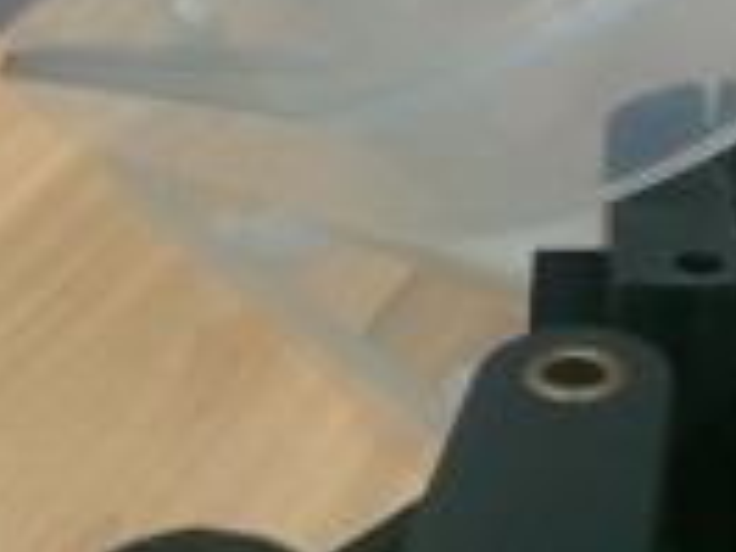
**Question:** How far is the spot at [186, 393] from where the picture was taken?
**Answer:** 0.32 metres

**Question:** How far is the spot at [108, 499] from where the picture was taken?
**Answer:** 0.31 metres

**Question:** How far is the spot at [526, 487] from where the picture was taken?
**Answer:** 0.07 metres

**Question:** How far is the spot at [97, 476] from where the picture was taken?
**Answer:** 0.31 metres

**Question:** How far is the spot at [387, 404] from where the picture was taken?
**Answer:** 0.29 metres

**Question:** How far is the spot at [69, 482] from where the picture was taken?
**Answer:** 0.32 metres

